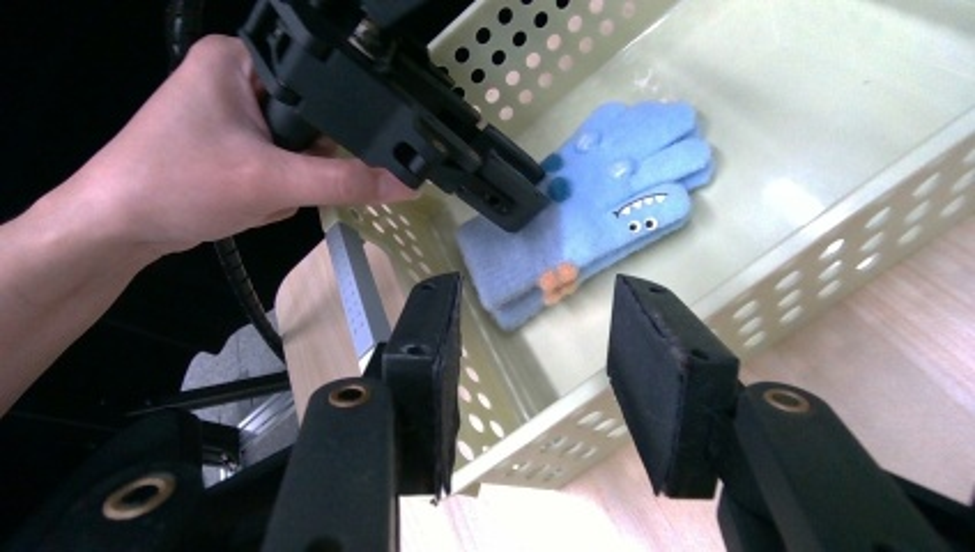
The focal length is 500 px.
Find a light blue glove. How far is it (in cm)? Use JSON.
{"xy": [624, 169], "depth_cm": 24.0}
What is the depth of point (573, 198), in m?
0.24
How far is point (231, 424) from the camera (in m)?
1.33
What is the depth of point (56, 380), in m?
1.05
